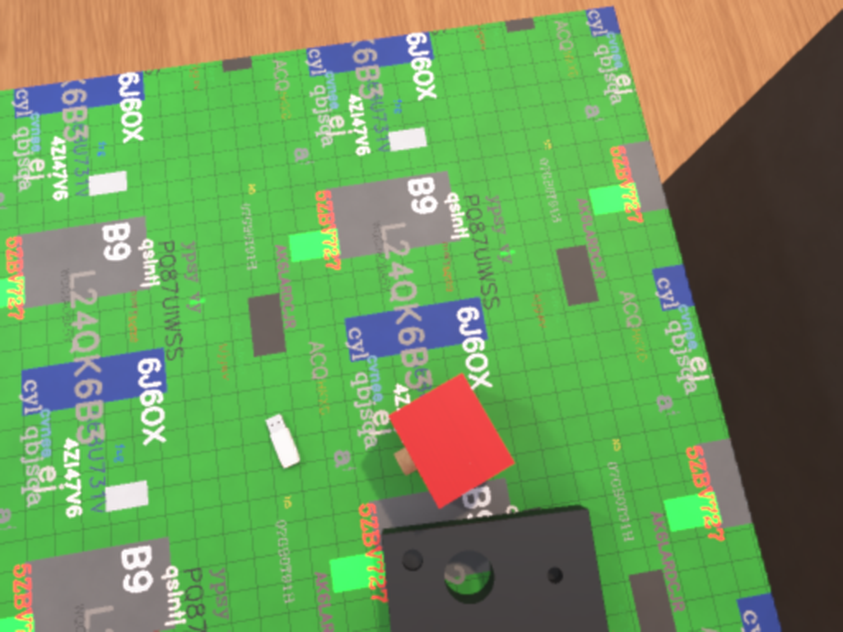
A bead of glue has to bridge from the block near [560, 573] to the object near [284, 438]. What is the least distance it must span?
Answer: roughly 8.2 centimetres
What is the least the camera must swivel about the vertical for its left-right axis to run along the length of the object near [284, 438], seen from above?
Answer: roughly 66 deg
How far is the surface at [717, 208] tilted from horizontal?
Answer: roughly 90 deg
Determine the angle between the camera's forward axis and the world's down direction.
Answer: roughly 11 deg
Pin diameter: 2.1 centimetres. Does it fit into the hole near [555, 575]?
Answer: no
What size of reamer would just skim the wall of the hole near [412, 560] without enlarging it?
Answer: roughly 1.5 centimetres
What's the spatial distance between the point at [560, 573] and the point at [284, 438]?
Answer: roughly 22.9 centimetres
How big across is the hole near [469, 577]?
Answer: roughly 3.6 centimetres
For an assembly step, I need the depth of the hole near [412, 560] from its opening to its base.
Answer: roughly 0.8 centimetres
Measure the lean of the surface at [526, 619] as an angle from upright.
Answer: roughly 90 deg
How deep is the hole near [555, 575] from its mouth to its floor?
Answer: roughly 1.1 centimetres
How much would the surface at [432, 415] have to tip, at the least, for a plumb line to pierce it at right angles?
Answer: roughly 0 deg
